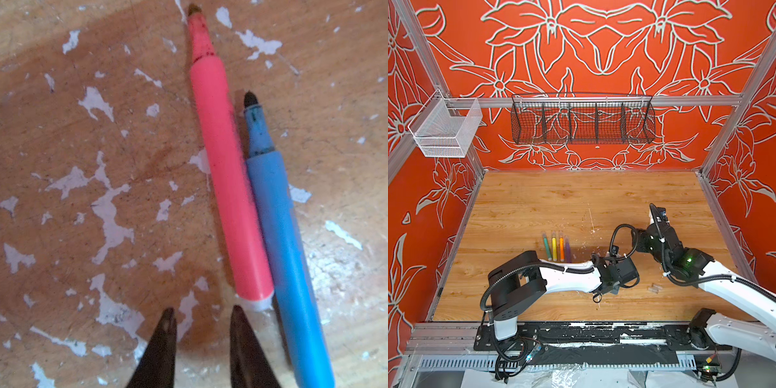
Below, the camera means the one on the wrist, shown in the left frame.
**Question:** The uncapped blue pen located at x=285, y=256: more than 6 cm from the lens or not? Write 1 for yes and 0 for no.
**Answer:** 1

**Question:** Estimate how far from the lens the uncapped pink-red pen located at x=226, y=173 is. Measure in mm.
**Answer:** That's 97 mm.

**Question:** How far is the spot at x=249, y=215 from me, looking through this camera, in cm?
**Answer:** Approximately 9.7 cm.

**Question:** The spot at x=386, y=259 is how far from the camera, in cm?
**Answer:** Around 10.5 cm.

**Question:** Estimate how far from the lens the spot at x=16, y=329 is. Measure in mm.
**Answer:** 117 mm, roughly.

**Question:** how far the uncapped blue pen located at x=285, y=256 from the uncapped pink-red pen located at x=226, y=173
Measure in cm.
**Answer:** Around 3.9 cm, point to point.

